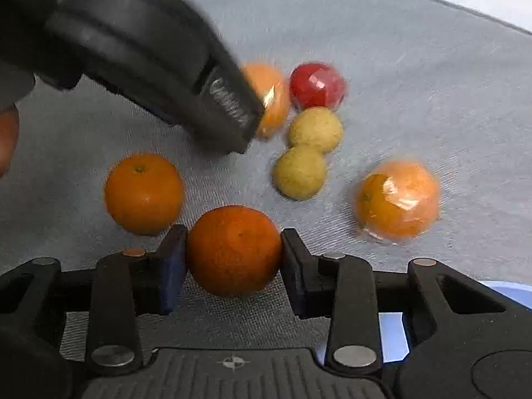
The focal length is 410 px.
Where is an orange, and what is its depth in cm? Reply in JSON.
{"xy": [233, 247], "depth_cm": 12.5}
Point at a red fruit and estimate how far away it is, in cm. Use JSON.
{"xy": [315, 86], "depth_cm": 23.1}
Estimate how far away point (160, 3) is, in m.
0.089
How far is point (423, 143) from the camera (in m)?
0.225
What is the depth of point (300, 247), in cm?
11.6
